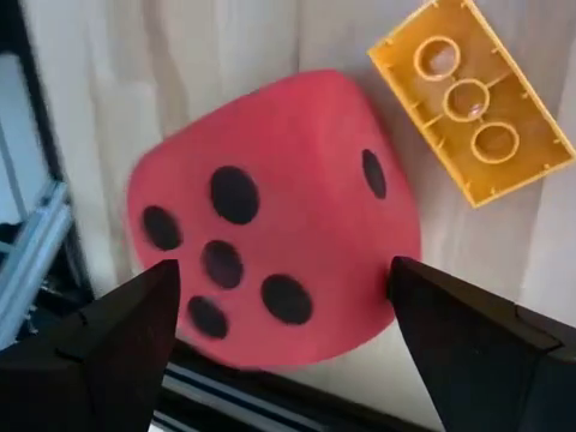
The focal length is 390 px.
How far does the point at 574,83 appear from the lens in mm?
129

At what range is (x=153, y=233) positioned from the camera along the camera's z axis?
12.1cm

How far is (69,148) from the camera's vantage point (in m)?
0.247

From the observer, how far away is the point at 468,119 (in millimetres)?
125

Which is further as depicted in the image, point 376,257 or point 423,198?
point 423,198

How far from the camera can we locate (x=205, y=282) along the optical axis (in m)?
0.119

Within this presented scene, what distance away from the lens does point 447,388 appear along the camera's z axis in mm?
85

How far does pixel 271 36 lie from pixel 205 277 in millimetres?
107

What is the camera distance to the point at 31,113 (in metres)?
0.251

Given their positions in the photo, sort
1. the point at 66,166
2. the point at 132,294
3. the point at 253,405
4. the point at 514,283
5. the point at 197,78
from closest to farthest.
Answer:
the point at 132,294, the point at 514,283, the point at 197,78, the point at 253,405, the point at 66,166

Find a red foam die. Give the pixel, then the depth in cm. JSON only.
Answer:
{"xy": [271, 240], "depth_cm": 10.6}

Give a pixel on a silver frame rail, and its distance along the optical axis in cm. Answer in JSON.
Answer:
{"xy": [7, 299], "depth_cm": 24.2}

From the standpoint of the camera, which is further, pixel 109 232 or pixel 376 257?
pixel 109 232

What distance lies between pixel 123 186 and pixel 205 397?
144mm

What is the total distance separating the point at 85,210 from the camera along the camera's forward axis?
263 mm

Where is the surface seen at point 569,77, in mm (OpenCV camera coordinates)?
(88, -44, 129)

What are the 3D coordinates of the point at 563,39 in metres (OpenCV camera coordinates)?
(0.085, -0.055, 0.127)

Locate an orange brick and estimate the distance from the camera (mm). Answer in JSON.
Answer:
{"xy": [472, 114], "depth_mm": 125}

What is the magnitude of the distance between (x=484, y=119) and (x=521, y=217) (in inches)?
1.82
